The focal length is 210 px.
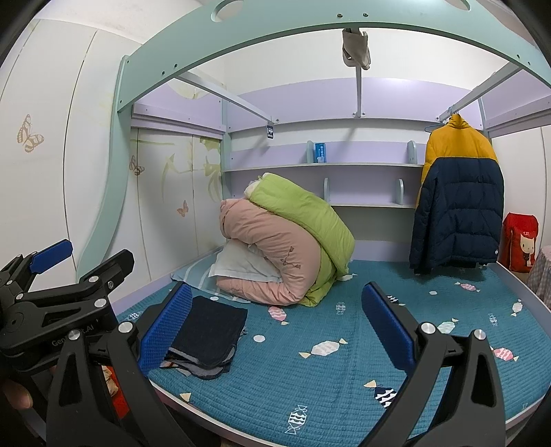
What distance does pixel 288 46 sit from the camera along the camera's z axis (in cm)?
116.3

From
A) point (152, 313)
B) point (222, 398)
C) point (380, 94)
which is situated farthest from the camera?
point (380, 94)

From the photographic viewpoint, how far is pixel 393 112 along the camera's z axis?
103.2cm

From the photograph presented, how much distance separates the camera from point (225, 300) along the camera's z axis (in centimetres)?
96.7

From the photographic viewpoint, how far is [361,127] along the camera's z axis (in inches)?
46.22

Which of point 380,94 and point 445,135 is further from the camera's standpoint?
point 380,94

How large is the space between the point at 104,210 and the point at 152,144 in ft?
1.431

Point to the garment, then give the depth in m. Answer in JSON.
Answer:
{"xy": [207, 337], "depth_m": 0.587}

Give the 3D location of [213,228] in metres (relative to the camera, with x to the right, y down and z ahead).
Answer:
(-0.431, 0.023, 1.456)

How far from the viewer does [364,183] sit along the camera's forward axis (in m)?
1.206

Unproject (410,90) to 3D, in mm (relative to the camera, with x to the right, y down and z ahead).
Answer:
(859, -854, 937)

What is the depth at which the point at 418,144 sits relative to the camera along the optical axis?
0.983 meters

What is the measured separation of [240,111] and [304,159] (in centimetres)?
61.9

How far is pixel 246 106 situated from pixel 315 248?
0.790 metres

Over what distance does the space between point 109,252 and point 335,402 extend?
101.9 centimetres

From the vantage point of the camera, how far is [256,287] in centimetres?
91.8

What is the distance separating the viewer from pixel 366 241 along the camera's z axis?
1.295 metres

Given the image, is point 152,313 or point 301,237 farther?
point 301,237
